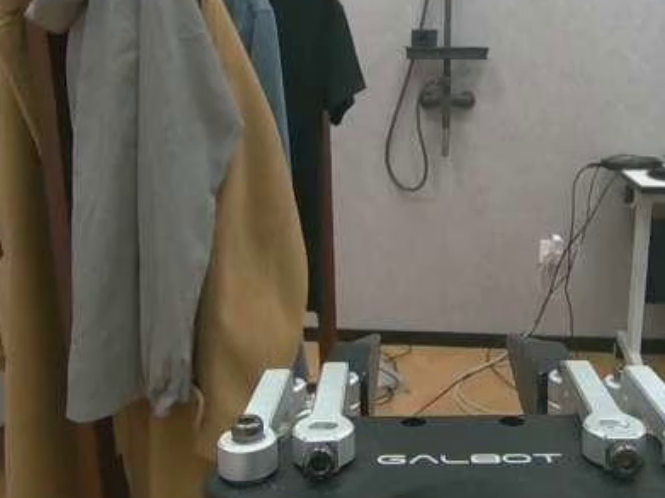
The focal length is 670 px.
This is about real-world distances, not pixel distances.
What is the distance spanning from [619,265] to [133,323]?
1.97 meters

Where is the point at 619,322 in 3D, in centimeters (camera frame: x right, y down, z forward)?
(106.9, 27.5, 240.2)

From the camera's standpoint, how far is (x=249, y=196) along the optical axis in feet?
2.89

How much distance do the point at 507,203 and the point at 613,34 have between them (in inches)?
27.09

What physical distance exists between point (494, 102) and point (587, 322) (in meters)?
0.89

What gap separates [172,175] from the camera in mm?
756

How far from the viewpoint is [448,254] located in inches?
97.27

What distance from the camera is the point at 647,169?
1.99 m

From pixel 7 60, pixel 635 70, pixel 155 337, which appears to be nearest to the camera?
pixel 155 337

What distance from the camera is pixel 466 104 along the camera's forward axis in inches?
89.42

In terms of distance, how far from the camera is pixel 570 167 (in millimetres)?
2293

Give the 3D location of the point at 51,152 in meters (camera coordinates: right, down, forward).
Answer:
(-0.373, -0.131, 0.936)

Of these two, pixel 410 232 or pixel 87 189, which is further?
pixel 410 232

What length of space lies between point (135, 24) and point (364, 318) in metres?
1.96

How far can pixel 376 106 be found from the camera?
2373 mm

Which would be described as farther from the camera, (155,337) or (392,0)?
(392,0)

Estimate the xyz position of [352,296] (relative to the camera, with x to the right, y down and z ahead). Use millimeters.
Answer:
(84, 180, 2584)

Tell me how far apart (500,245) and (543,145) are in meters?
0.40

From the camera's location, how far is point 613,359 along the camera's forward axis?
7.772 feet

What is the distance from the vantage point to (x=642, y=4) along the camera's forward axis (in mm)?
2098

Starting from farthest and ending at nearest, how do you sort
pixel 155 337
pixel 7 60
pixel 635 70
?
pixel 635 70, pixel 7 60, pixel 155 337

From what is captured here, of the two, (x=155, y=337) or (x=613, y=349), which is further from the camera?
(x=613, y=349)

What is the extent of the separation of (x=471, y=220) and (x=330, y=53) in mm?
1311
